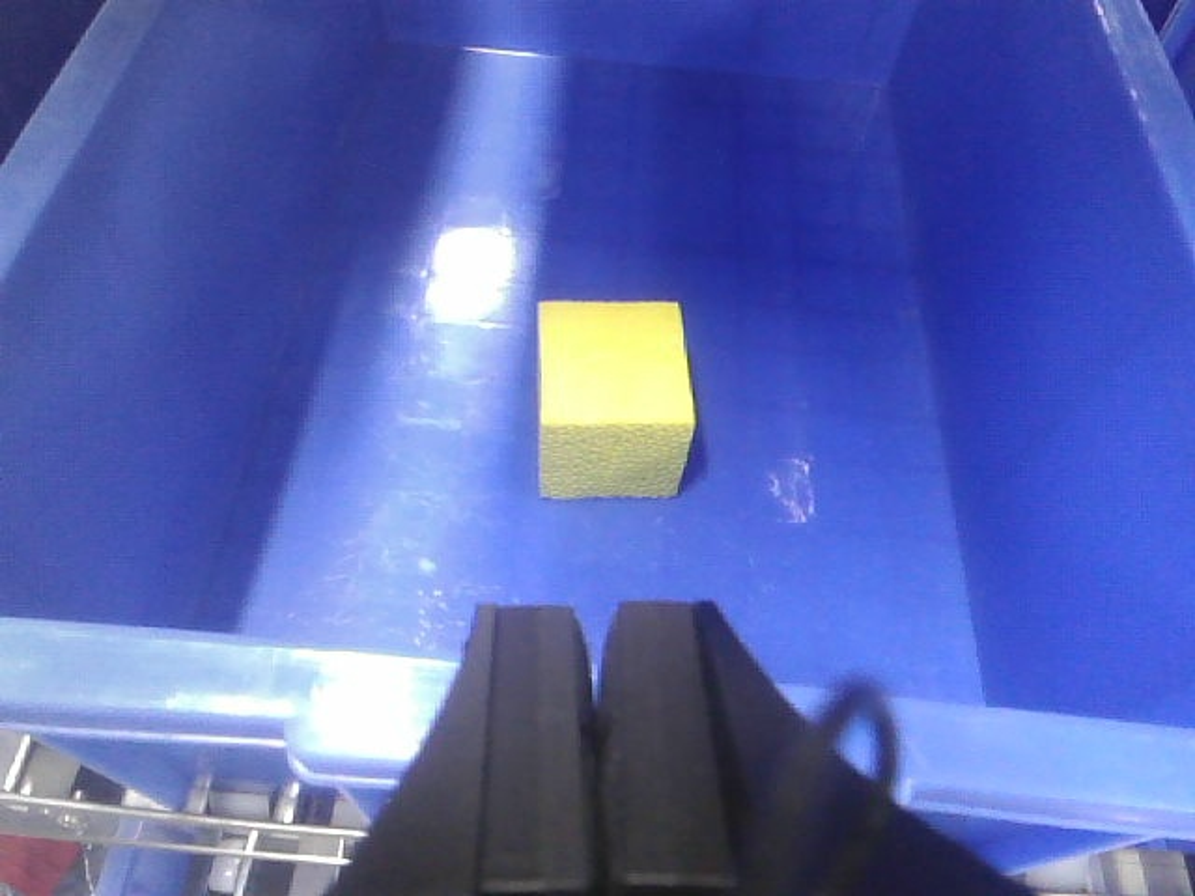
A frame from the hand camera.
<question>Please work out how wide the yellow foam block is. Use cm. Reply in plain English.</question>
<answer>Something like 5.8 centimetres.</answer>
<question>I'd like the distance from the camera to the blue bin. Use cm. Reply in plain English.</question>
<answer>The depth is 31.1 centimetres.</answer>
